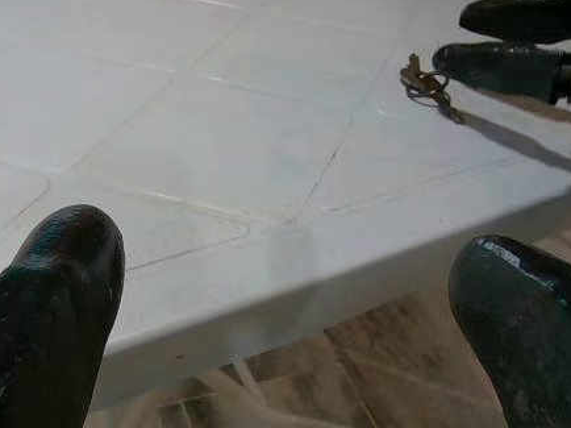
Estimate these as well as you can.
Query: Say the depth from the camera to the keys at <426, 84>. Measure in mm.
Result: 336
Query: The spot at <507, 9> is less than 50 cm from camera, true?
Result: Yes
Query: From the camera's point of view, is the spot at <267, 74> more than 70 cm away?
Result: No
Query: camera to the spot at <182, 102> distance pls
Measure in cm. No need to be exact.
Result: 31
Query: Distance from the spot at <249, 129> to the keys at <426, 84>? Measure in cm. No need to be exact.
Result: 12
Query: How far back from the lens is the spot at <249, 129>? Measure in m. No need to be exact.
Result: 0.29
